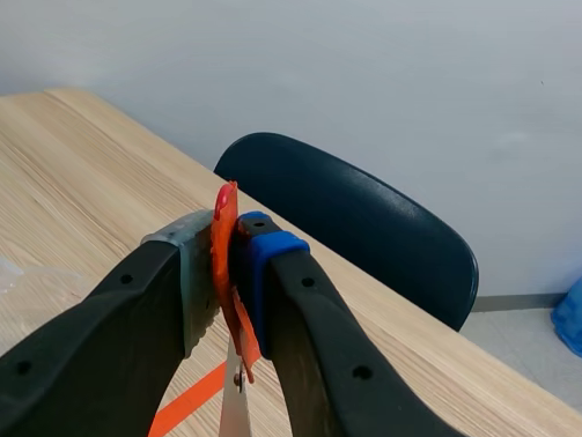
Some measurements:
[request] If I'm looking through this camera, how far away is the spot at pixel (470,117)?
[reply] 115.9 cm
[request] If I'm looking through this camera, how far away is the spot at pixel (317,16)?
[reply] 90.0 cm
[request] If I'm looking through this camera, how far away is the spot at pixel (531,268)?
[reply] 164.5 cm
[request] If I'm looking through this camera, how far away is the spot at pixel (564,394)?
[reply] 151.6 cm
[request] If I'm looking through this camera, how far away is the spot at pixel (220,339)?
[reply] 46.8 cm
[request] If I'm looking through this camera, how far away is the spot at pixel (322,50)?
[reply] 94.7 cm
